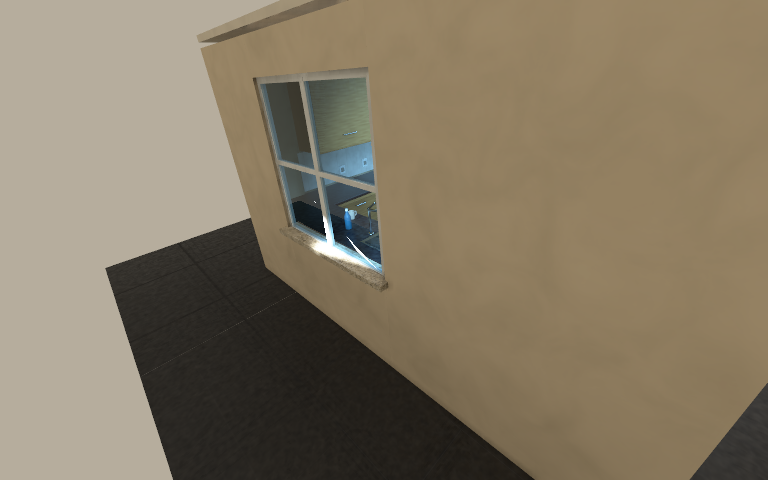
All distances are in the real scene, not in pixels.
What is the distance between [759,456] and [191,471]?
373.9 cm

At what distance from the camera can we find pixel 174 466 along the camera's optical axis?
2.160 m

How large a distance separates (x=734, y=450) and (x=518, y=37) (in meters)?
2.919

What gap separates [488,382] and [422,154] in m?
1.436

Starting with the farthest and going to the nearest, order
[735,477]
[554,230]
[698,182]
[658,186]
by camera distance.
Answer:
[735,477] → [554,230] → [658,186] → [698,182]

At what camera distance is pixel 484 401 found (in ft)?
6.610

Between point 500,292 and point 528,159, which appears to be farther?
point 500,292

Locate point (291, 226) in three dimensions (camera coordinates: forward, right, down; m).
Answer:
(3.258, -0.976, -0.142)

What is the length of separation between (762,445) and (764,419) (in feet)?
0.815

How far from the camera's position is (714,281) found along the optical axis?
970mm

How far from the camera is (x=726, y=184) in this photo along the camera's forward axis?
87.2cm

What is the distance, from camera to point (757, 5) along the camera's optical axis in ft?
2.383

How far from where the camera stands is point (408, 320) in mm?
2292

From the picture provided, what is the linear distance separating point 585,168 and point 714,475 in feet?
7.564

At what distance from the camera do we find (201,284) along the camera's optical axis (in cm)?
411.2

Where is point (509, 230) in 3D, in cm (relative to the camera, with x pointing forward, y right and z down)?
(141.4, 57.4, -4.3)

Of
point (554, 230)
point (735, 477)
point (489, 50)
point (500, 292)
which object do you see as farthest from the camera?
point (735, 477)

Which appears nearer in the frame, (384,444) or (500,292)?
(500,292)

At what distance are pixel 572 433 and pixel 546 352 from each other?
1.593ft

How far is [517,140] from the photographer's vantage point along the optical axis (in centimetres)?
123.6

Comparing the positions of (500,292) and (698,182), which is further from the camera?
(500,292)

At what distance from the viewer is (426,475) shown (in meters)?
2.010

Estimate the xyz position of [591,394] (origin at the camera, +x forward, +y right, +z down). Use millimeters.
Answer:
(1433, 962, 717)
